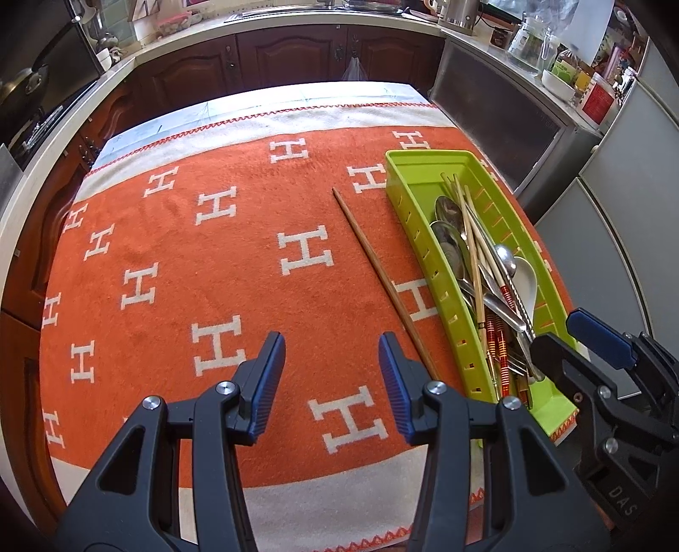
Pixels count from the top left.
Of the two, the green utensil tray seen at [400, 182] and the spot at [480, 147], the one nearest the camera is the green utensil tray seen at [400, 182].
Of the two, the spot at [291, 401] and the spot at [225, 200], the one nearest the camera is the spot at [291, 401].
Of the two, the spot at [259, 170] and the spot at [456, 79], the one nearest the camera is the spot at [259, 170].
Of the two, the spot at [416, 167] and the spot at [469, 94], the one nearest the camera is the spot at [416, 167].
